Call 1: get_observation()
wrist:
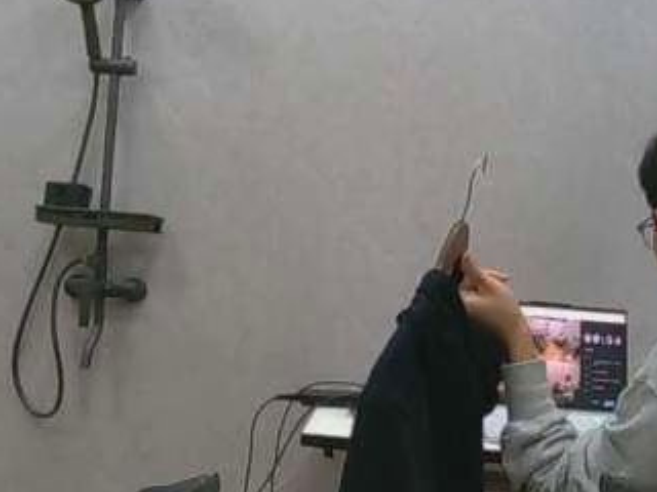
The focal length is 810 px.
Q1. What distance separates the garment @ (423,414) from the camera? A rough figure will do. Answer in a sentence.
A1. The camera's distance to the garment @ (423,414) comes out to 0.9 m.

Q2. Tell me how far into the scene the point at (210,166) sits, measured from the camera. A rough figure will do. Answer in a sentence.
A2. The range from the camera to the point at (210,166) is 2.0 m.

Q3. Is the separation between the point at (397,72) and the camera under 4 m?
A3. Yes

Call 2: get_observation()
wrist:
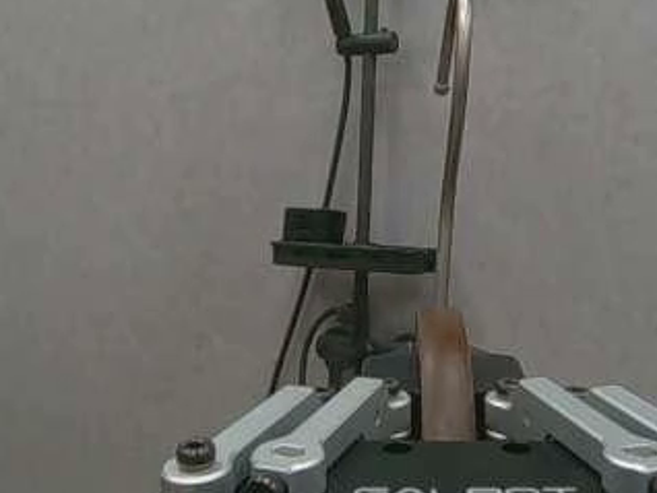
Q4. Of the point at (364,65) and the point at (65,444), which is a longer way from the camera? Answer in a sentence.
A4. Of the two, the point at (364,65) and the point at (65,444), the farther is the point at (65,444).

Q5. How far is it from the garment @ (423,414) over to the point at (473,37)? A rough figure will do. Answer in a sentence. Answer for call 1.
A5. The garment @ (423,414) and the point at (473,37) are 1.3 m apart.

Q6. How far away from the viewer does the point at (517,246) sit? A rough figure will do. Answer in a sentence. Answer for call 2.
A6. Relative to the camera, the point at (517,246) sits at a depth of 1.3 m.

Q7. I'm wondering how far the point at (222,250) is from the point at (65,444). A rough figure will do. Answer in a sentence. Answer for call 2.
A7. The point at (65,444) and the point at (222,250) sit about 0.6 m from each other.

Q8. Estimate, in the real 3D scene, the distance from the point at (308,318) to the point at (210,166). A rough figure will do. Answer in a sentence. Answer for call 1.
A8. From the point at (308,318) to the point at (210,166) it is 0.4 m.

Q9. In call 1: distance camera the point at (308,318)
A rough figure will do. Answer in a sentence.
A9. The point at (308,318) lies at roughly 2.0 m from the camera.

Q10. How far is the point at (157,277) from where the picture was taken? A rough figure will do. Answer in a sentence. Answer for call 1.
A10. Looking through the camera, the point at (157,277) is about 2.0 m away.

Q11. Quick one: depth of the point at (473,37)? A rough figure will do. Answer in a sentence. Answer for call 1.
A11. The point at (473,37) is at a depth of 2.0 m.

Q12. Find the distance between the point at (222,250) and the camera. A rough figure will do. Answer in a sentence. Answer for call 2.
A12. The point at (222,250) lies at roughly 1.6 m from the camera.

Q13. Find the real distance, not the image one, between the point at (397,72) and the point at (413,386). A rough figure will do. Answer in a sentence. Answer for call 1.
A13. In the real scene, the point at (397,72) and the point at (413,386) are separated by 1.2 m, point to point.

